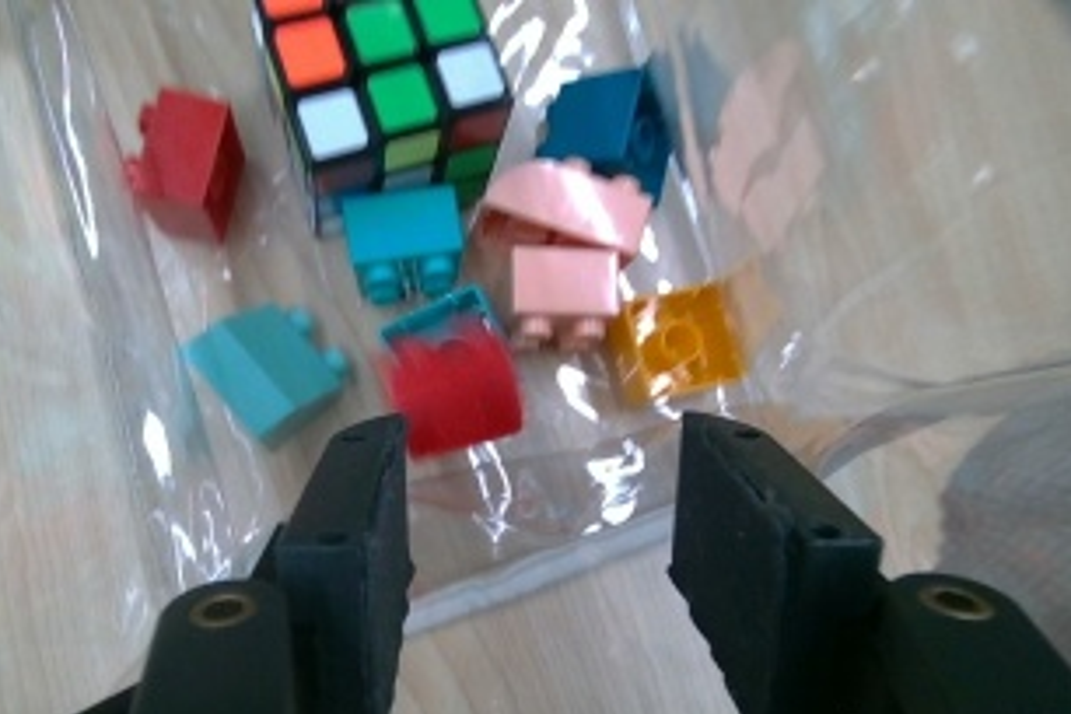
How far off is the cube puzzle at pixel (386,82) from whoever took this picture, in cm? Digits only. 18.7
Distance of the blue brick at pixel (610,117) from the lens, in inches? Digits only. 9.0
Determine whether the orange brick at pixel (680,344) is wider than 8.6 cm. nope
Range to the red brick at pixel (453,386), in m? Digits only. 0.203
